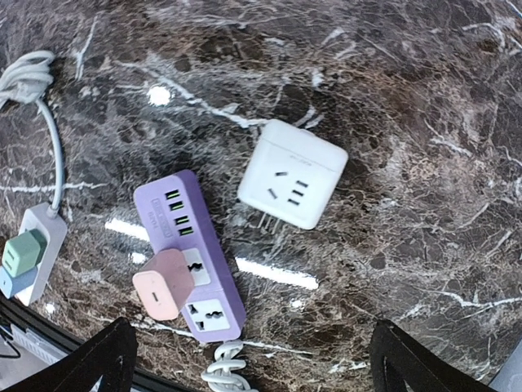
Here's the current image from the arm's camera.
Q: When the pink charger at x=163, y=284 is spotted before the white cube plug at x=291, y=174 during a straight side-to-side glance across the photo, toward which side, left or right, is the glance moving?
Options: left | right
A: right
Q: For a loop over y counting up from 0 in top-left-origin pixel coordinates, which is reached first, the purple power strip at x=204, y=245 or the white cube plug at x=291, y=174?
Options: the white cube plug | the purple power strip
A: the white cube plug
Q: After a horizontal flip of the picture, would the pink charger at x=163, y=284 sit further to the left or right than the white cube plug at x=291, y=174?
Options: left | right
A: right
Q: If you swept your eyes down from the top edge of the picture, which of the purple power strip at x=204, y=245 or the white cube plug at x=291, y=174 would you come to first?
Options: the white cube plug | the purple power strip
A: the white cube plug
